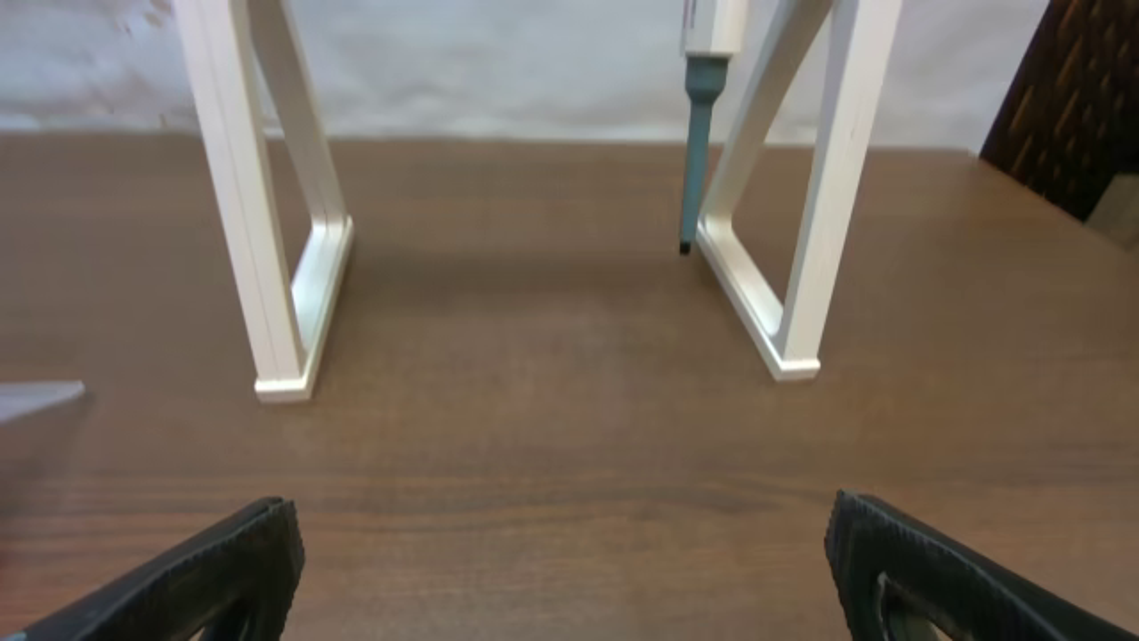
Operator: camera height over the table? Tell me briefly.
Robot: The camera is 9.7 in above the table.
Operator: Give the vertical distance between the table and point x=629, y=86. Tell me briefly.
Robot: Measured up from the table, point x=629, y=86 is at 2.0 in.
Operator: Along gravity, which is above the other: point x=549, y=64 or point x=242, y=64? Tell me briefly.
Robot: The one that's higher is point x=242, y=64.
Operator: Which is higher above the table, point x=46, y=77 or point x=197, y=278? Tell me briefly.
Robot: Of point x=46, y=77 and point x=197, y=278, point x=46, y=77 is higher.
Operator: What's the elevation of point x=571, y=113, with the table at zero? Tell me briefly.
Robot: Measured up from the table, point x=571, y=113 is at 1.0 in.
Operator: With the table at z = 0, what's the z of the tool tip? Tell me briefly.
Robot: To bring its tips level with the table, the hand must descend 6.2 in.
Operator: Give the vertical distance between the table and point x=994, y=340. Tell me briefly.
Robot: Measured up from the table, point x=994, y=340 is at 0.0 in.
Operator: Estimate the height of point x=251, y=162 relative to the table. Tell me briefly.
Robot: Point x=251, y=162 is 4.9 in above the table.
